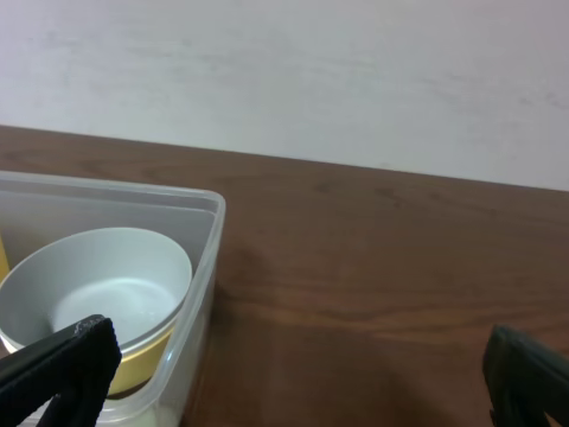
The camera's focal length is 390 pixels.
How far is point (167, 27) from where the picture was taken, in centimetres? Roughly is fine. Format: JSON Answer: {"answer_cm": 52}
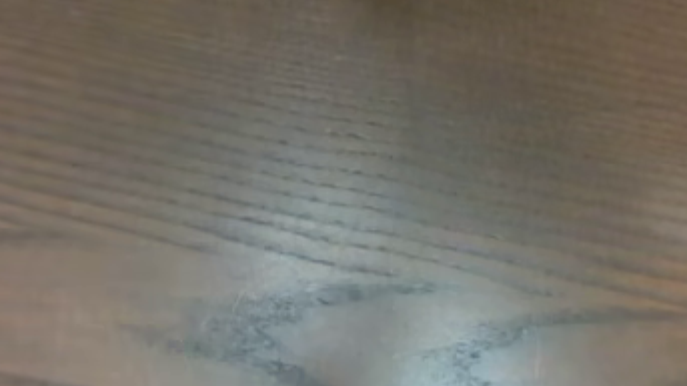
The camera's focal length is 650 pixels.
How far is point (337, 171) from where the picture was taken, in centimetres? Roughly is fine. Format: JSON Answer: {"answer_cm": 25}
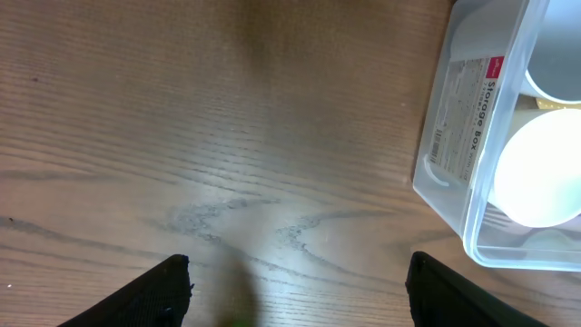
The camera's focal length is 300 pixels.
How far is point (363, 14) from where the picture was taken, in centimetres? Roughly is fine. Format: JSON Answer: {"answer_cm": 23}
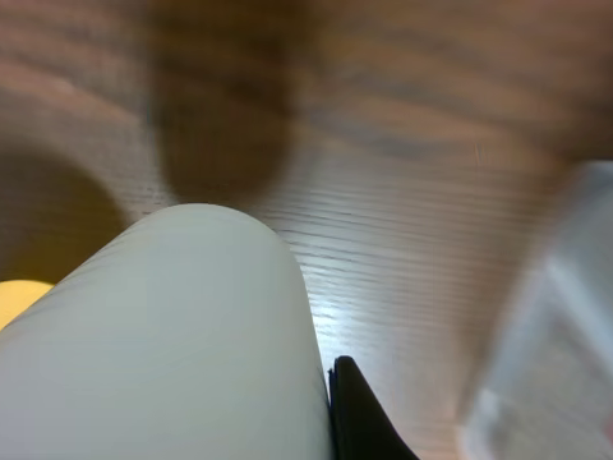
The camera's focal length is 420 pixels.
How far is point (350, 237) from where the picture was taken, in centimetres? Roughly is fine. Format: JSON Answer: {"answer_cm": 17}
